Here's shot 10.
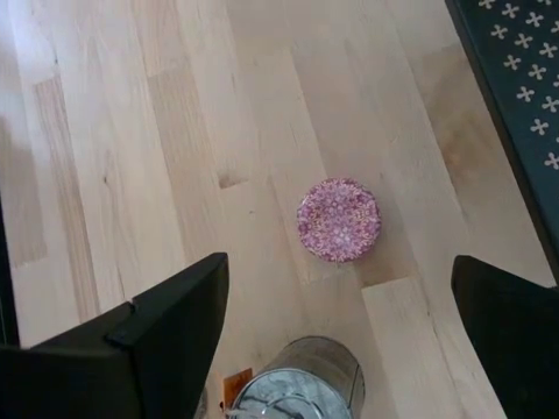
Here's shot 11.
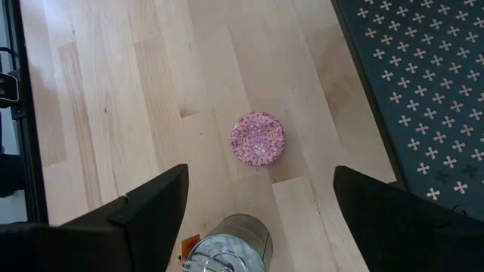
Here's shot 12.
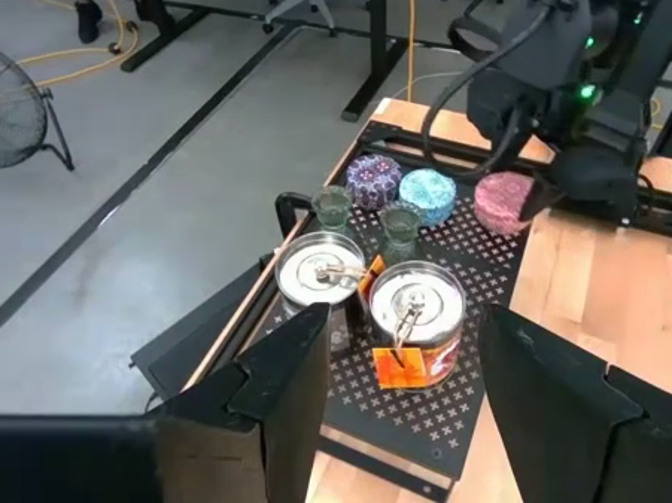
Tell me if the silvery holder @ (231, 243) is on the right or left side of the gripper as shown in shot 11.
Left.
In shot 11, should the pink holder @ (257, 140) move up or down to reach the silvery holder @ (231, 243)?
Down.
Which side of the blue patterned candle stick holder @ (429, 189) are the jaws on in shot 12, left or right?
Left.
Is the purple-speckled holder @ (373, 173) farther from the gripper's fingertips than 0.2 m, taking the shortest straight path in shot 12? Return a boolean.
True
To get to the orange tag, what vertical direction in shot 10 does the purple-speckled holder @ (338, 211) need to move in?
Down.
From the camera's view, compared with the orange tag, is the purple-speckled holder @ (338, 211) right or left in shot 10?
Right.
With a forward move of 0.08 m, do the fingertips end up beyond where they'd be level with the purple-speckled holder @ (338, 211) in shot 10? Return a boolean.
False
